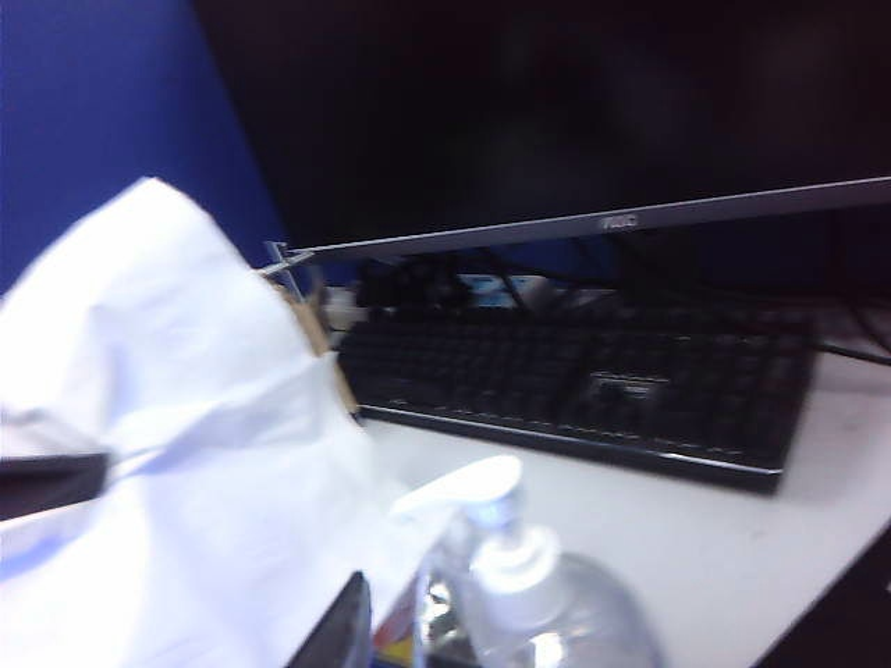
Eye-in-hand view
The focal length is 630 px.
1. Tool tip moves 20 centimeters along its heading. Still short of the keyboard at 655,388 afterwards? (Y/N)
Y
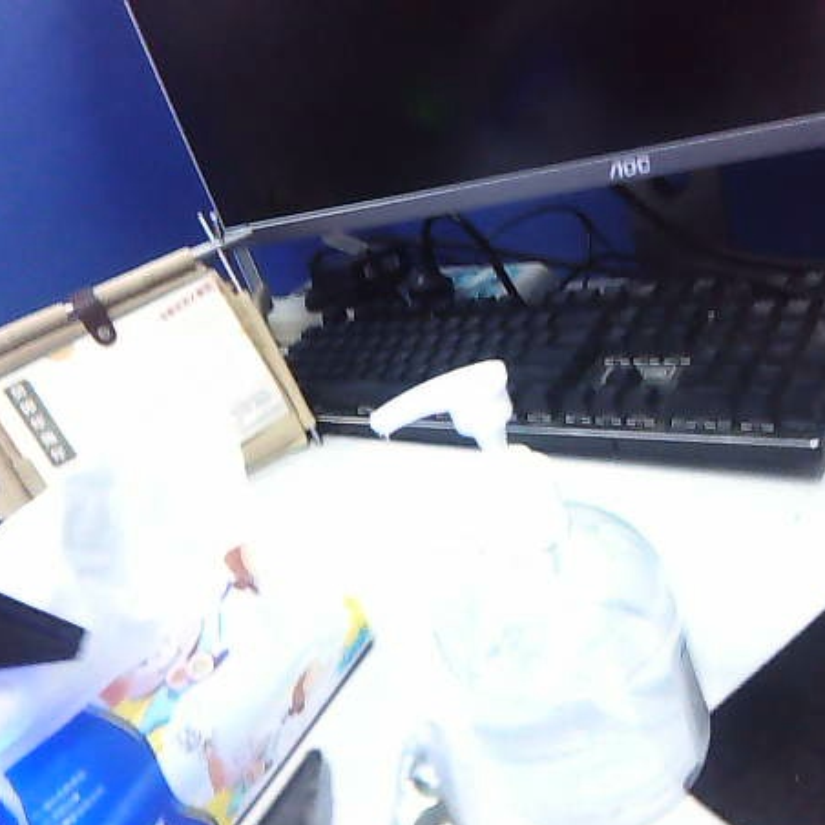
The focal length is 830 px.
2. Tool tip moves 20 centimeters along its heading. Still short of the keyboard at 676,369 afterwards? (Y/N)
Y
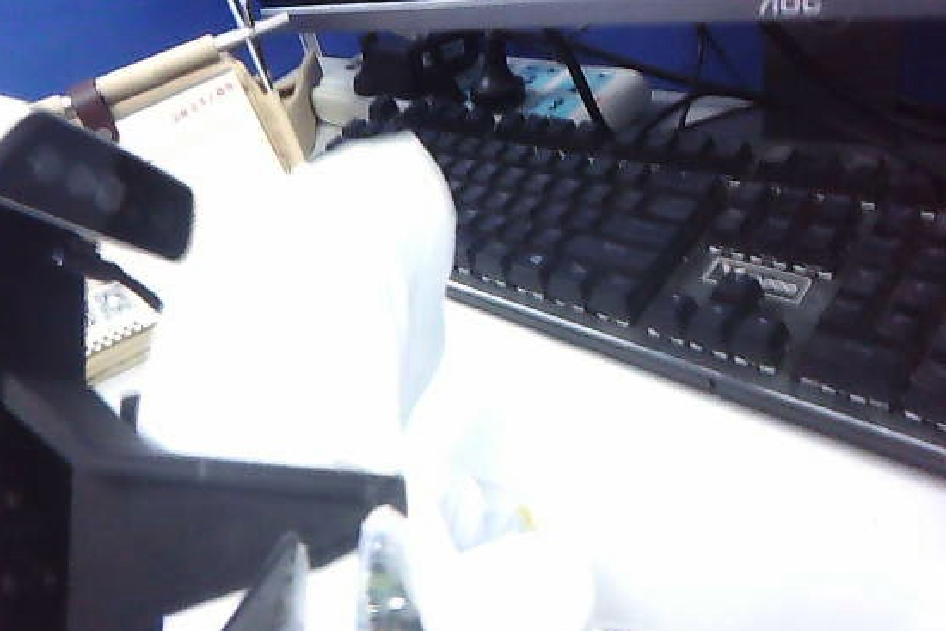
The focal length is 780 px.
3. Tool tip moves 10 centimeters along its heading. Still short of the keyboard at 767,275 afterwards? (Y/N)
Y
